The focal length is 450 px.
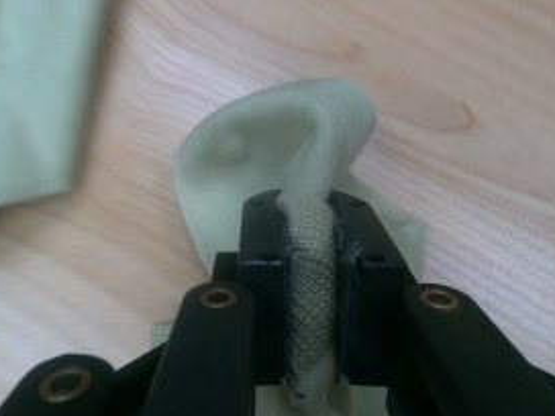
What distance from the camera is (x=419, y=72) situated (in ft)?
0.485

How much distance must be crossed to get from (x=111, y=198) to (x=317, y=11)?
9.4 centimetres

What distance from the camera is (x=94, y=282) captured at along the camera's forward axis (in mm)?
123

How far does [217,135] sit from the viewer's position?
96mm

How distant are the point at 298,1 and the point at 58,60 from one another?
8.2cm

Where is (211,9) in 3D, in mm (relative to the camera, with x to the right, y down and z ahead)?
(-23, -69, 152)

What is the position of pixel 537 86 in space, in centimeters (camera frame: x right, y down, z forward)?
(8.5, -4.0, 14.8)

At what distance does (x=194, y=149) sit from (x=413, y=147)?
2.91 inches

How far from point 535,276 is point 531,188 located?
27 millimetres

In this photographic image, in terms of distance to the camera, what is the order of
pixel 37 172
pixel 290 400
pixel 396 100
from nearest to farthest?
1. pixel 290 400
2. pixel 37 172
3. pixel 396 100

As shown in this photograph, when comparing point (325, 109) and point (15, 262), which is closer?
point (325, 109)

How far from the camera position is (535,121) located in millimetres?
144

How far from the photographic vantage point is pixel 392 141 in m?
0.140

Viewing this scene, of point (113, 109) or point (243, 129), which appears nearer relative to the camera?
point (243, 129)

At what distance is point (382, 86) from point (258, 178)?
69 mm

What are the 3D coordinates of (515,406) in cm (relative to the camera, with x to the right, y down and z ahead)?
(2.6, 2.2, 4.9)

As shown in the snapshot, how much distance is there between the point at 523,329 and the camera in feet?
0.407

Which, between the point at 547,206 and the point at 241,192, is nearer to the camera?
the point at 241,192

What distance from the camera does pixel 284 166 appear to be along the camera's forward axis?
97mm

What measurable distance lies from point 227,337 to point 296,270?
2.6 cm

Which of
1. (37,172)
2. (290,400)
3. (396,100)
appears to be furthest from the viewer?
(396,100)

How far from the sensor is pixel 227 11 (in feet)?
0.499

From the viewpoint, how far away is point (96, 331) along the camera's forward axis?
119mm
